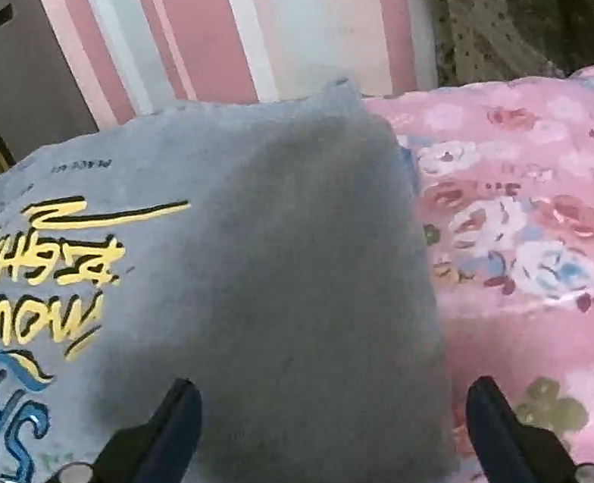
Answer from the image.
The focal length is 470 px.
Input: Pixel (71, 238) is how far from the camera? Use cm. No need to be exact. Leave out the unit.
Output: 21
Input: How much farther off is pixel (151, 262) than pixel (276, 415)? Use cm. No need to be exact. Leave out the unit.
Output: 5
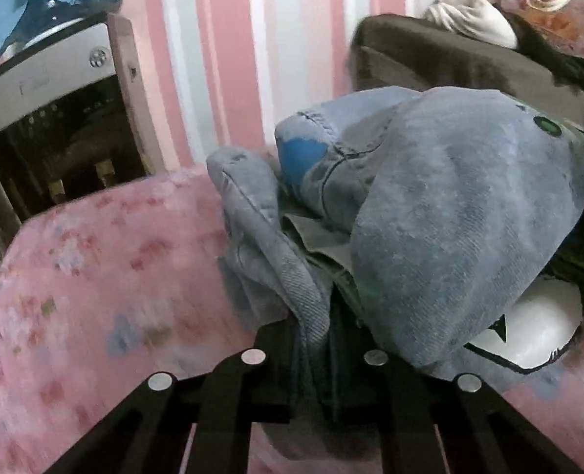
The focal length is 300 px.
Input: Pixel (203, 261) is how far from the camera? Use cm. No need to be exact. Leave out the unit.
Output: 29
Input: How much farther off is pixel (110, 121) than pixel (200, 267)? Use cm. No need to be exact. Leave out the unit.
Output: 18
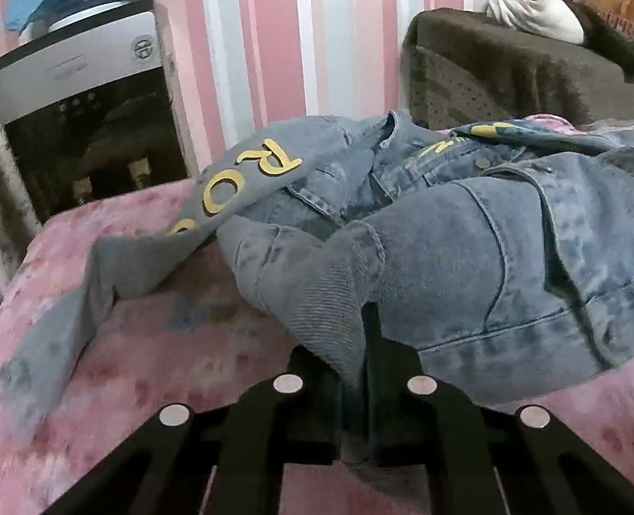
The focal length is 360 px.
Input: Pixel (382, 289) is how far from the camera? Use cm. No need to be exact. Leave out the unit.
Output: 13
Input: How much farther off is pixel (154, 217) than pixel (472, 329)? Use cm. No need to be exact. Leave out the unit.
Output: 34
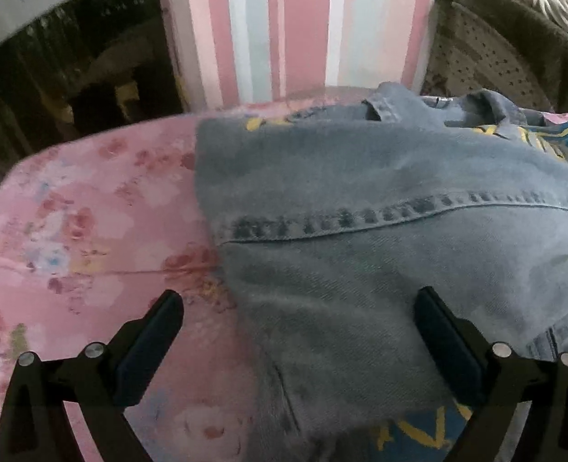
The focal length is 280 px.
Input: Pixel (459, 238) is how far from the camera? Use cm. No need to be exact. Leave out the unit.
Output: 12
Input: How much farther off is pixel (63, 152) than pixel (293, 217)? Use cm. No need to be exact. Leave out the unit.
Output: 10
